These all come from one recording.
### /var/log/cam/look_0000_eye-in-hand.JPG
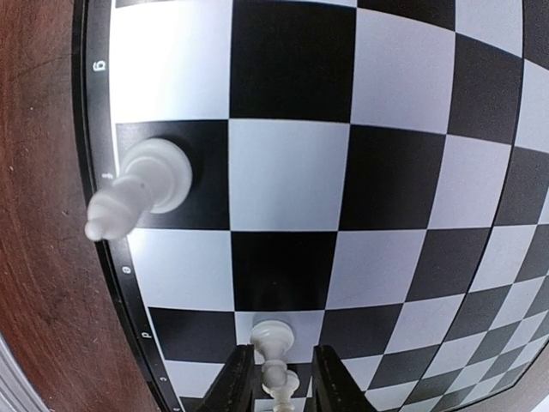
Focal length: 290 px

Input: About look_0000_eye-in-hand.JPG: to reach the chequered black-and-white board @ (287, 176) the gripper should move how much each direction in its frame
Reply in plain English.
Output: 0.0 inches right, 2.5 inches up and 0.4 inches forward, relative to the hand.
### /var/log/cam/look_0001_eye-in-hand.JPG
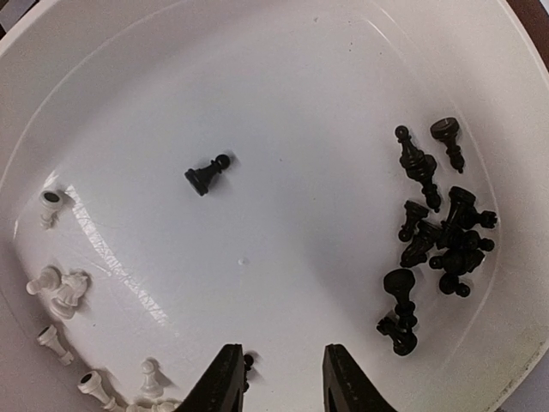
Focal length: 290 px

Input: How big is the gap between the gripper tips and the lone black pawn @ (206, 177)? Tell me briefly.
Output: 3.7 inches away.
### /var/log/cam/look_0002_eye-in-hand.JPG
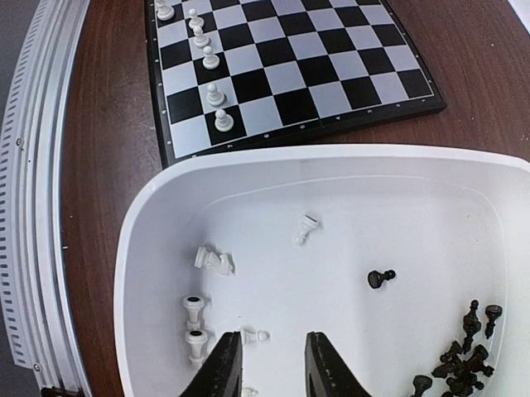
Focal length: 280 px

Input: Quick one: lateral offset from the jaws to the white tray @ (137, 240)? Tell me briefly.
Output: Around 3.4 inches left.
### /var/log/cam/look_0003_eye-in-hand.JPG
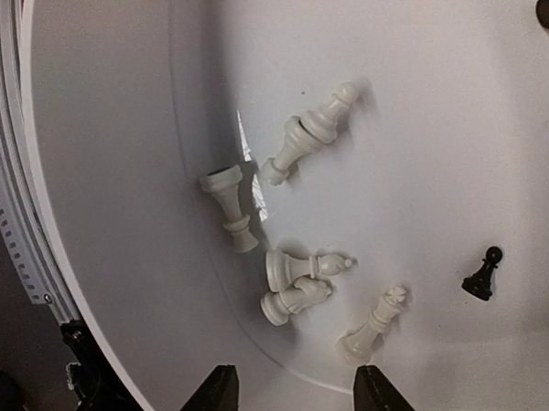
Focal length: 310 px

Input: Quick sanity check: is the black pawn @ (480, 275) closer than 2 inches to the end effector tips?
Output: No.
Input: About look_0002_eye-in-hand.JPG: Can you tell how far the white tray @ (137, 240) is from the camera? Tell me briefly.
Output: 6.4 inches, roughly.
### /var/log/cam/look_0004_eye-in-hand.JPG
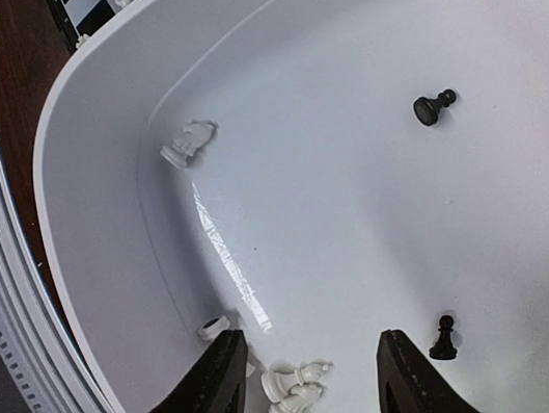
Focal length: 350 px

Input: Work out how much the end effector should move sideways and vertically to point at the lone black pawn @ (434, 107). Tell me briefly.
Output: 2.5 inches right and 1.7 inches up.
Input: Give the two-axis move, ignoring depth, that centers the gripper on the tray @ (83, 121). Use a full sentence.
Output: Move 4.4 inches left and 1.8 inches up to align with the tray @ (83, 121).
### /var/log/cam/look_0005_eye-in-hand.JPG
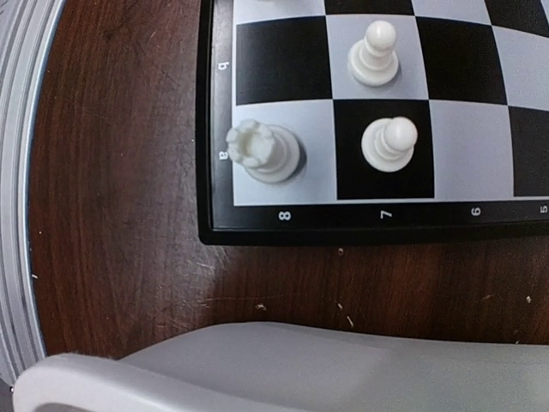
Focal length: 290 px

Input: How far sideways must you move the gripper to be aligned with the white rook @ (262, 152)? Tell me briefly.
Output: It's 0.2 inches left.
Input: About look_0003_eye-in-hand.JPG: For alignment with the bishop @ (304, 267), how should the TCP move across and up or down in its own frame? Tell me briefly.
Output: Jog 0.2 inches right and 0.4 inches up.
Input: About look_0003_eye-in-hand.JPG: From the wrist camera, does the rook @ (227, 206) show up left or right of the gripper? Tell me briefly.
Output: Easy: left.
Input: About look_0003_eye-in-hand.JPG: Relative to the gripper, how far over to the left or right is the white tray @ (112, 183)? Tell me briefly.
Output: 2.5 inches left, approximately.
